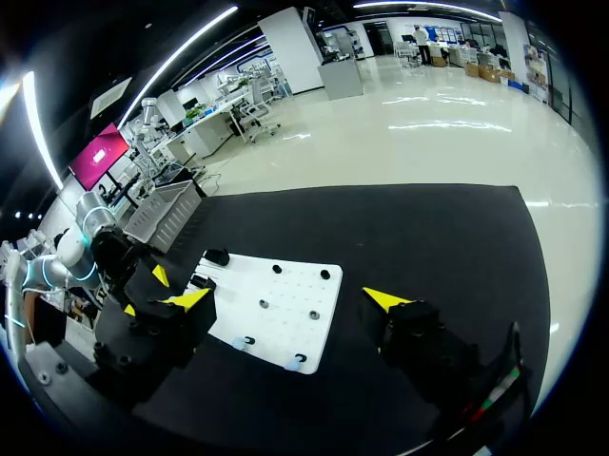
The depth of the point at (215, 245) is 16.7 in.
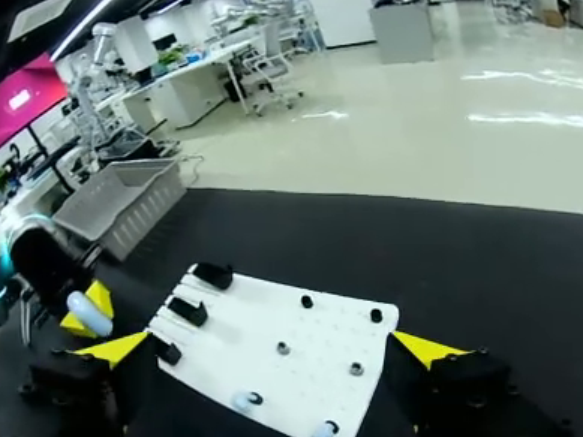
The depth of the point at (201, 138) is 130.2 in.
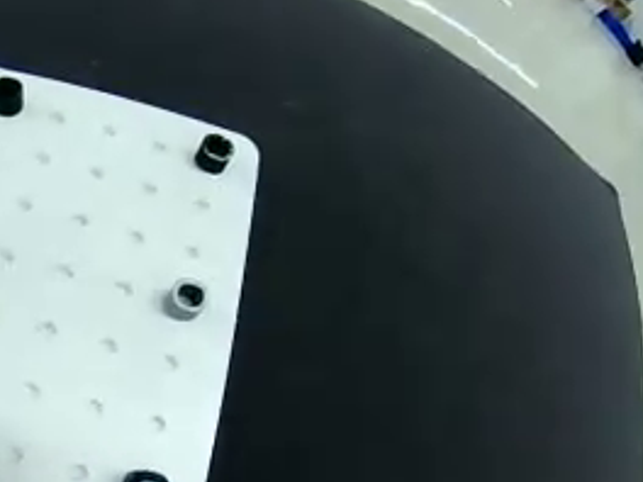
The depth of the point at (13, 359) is 5.0 in.
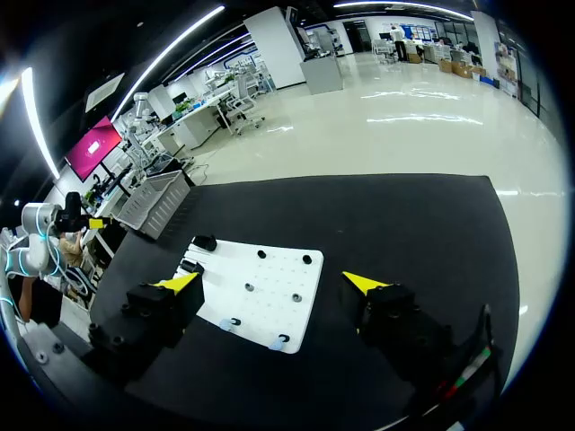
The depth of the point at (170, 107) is 221.4 in.
